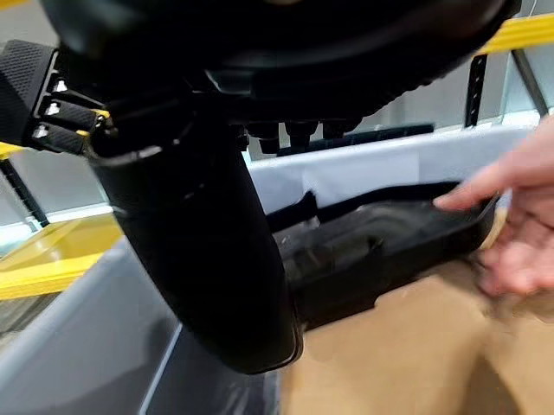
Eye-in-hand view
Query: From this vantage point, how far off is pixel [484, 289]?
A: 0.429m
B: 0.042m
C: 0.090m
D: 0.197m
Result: D
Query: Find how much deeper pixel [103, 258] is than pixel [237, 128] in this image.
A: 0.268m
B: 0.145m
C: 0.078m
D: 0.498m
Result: B
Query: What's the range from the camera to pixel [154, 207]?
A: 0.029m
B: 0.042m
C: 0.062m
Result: C
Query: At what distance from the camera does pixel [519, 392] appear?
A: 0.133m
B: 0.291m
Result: A
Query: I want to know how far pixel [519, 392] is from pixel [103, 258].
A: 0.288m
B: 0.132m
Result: A
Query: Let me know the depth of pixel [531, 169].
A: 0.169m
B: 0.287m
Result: A
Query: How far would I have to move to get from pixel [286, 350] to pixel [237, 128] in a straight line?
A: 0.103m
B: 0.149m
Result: A
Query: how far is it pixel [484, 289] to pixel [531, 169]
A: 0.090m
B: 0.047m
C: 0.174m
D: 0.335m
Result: A
